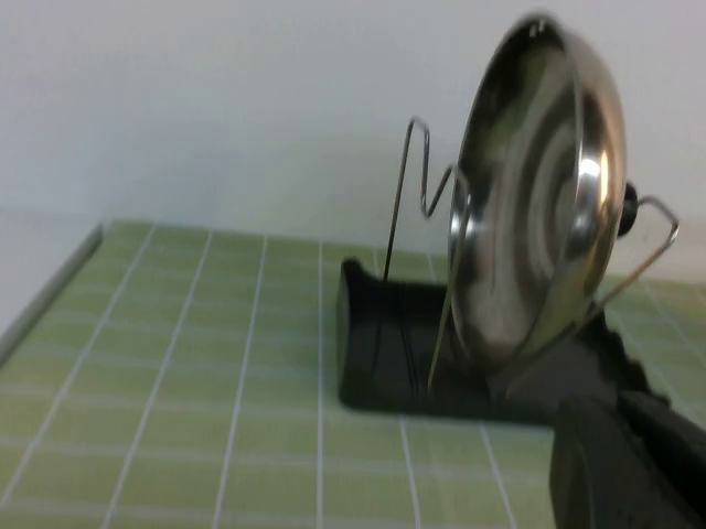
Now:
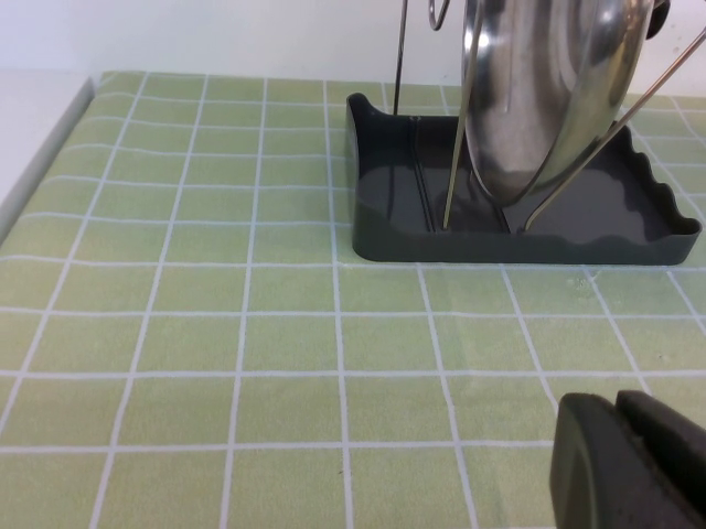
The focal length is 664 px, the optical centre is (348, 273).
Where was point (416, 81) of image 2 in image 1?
[406, 247]
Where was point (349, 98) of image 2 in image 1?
[343, 263]
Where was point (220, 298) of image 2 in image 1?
[204, 441]
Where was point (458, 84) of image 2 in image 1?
[444, 256]
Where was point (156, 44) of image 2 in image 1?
[168, 202]
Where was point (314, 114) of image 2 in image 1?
[310, 271]
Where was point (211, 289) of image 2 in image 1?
[196, 431]
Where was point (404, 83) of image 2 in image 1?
[395, 250]
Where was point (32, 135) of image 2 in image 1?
[40, 274]
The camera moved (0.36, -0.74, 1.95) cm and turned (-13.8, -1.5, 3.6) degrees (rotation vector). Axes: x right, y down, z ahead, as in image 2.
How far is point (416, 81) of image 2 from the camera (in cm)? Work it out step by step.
Same point in image 1: (406, 247)
Lens distortion: small
With the camera's turn undone = (406, 247) rotated by (13.8, 1.5, -3.6) degrees = (419, 77)
Shift in y = 77 - 81 = -4 px, too small to triangulate
Estimated depth ≈ 59.2 cm
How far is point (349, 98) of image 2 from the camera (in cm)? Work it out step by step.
Same point in image 1: (343, 263)
Lens distortion: small
With the camera's turn undone = (343, 263) rotated by (13.8, 1.5, -3.6) degrees = (355, 99)
Shift in x = 355 - 349 = 6 px, too small to triangulate
Estimated depth ≈ 48.1 cm
